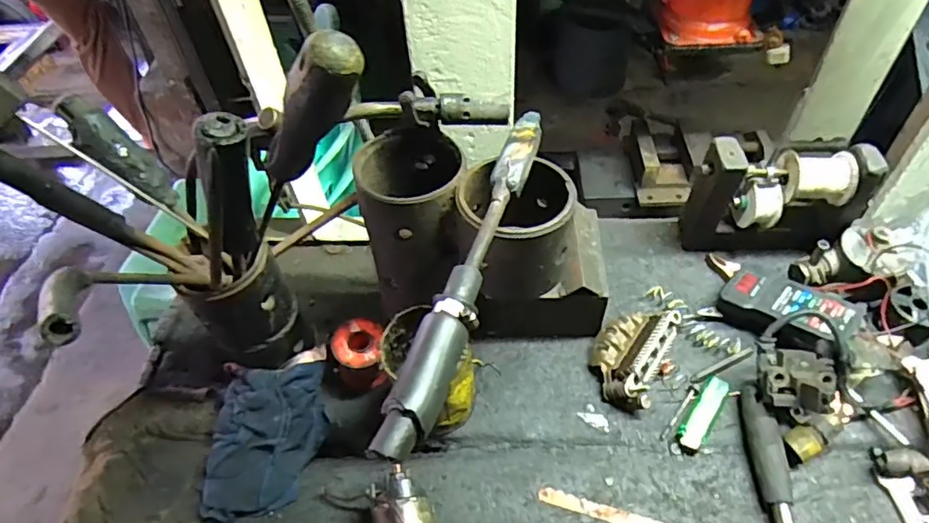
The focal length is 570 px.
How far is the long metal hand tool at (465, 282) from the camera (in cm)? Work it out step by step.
Edges: (539, 114), (382, 457)
True size across the view ~ 24.5 cm
Size in pixels = sqrt((539 - 382)**2 + (457 - 114)**2) = 377 px
Distance = focal length * true size / size in pixels = 570 * 24.5 / 377 = 37.0 cm
